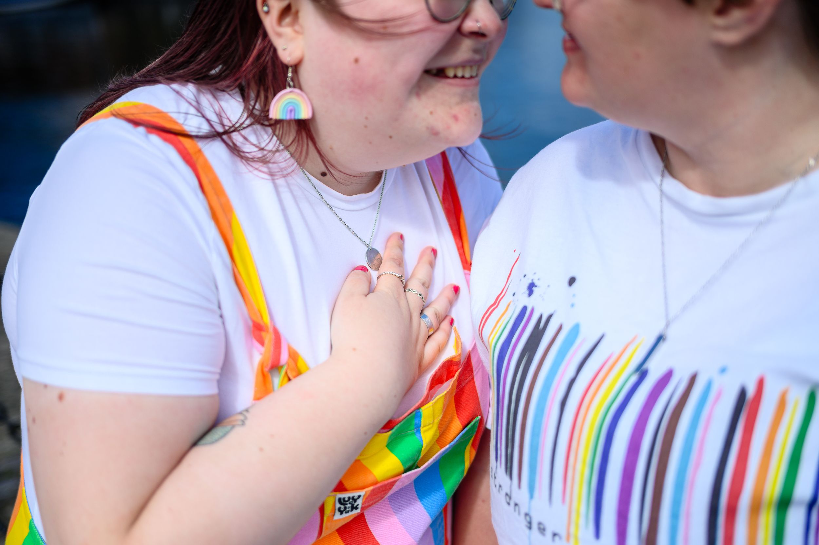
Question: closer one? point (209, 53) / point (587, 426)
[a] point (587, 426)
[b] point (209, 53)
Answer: [a]

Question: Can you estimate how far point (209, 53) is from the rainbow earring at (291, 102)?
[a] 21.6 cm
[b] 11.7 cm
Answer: [b]

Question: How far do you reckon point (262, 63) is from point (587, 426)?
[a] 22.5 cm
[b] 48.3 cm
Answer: [b]

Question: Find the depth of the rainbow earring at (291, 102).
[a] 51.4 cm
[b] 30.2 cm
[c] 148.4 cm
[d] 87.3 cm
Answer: [d]

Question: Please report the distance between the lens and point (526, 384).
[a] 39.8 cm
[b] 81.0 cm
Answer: [b]

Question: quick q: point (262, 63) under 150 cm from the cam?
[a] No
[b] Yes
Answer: [b]

